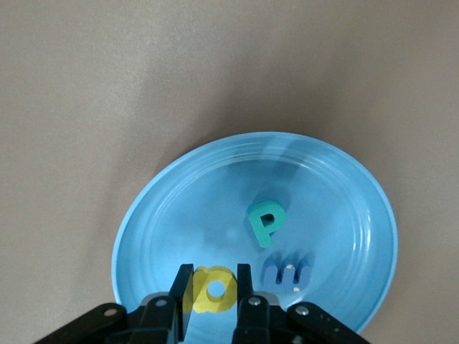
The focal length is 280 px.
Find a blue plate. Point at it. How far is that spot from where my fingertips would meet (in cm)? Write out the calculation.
Where the fingertips would meet: at (214, 280), depth ≈ 16.4 cm
Blue plate: at (187, 218), depth ≈ 19.1 cm
Ahead = object depth - fingertip depth = 19.1 - 16.4 = 2.7 cm
Right of the fingertips ≈ -2.0 cm
Down from the fingertips ≈ -3.3 cm
Total distance = sqrt(ahead^2 + right^2 + down^2) = sqrt(2.7^2 + (-2.0)^2 + (-3.3)^2) = 4.7 cm
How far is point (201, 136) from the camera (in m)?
0.184
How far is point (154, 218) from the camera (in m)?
0.183
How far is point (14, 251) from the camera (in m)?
0.189
